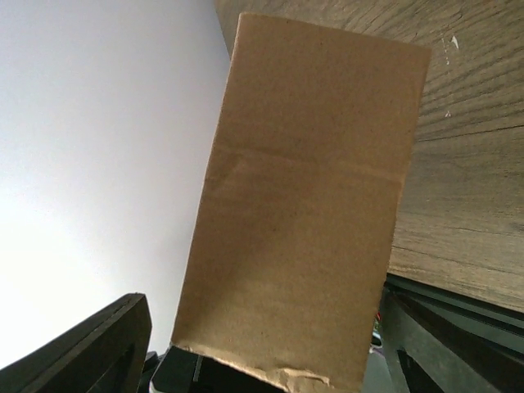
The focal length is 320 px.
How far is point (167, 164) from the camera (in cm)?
72.5
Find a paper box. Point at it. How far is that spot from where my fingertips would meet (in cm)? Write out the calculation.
Where the fingertips would meet: pixel (265, 311), depth ≈ 9.5 cm
Paper box: pixel (312, 151), depth ≈ 7.6 cm
Ahead = object depth − fingertip depth = 7.6 − 9.5 = -1.9 cm
Right of the fingertips ≈ 1.1 cm
Down from the fingertips ≈ -4.5 cm
Total distance = √(ahead² + right² + down²) = √((-1.9)² + 1.1² + (-4.5)²) = 5.0 cm
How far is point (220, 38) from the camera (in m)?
0.772
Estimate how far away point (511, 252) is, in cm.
29.4
